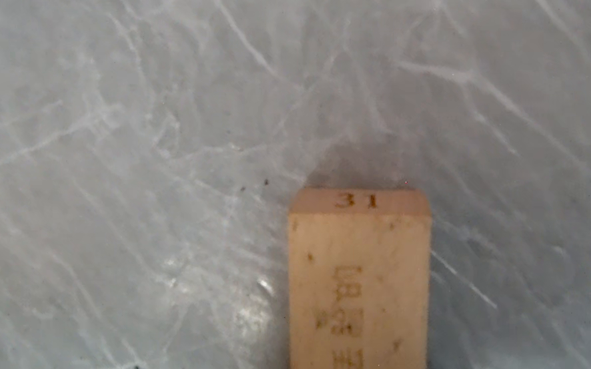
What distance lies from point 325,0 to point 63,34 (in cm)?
5.2

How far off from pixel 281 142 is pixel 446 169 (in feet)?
0.109

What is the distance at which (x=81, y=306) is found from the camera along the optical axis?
0.359 feet

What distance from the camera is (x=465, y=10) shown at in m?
0.077

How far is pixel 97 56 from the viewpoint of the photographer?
3.69 inches

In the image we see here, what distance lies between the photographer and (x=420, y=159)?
0.282 feet

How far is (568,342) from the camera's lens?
3.52 inches

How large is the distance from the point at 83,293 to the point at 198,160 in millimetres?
40

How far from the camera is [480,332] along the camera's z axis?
9.3 centimetres

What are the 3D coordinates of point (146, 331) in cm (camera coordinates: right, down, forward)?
(-3.2, 3.0, 10.8)

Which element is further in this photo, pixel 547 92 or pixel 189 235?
pixel 189 235

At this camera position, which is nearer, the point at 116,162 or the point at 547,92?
the point at 547,92

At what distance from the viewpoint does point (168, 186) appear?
0.322 feet

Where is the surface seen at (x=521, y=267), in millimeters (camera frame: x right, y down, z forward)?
(46, 16, 87)

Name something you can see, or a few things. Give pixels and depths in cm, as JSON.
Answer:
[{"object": "plain tan block", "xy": [359, 280], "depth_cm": 8.0}]

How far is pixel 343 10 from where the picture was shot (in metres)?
0.082

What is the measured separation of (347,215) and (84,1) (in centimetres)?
6.4
